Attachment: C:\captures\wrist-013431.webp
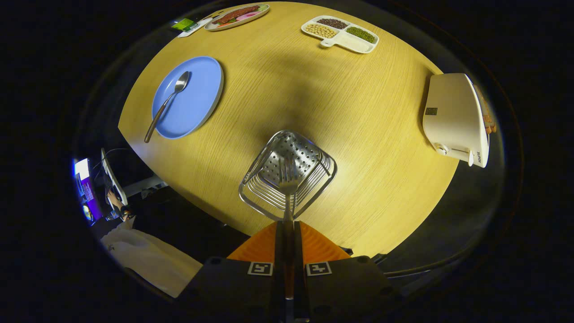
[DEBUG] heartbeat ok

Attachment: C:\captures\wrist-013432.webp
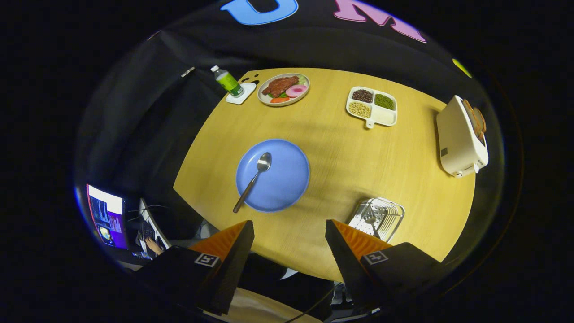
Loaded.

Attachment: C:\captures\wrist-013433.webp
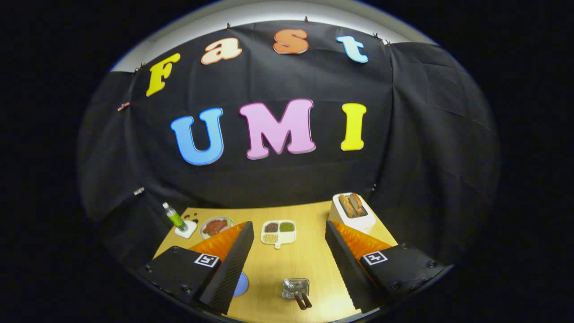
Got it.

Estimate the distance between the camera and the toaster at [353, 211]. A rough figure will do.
about 460 millimetres
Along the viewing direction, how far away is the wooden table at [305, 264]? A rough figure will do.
about 425 millimetres
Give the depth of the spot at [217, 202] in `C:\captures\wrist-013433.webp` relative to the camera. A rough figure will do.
about 820 millimetres
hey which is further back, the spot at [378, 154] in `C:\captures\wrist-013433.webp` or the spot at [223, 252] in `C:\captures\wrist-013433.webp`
the spot at [378, 154] in `C:\captures\wrist-013433.webp`
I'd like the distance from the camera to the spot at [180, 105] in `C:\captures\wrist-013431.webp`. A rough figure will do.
about 219 millimetres
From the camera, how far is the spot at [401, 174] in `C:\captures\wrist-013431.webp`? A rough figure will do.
about 238 millimetres
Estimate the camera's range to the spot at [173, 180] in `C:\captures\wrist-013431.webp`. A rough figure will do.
about 272 millimetres
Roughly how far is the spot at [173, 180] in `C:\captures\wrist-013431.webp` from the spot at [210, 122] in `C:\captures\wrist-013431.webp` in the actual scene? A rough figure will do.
about 191 millimetres
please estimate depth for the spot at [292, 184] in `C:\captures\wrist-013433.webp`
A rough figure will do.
about 811 millimetres
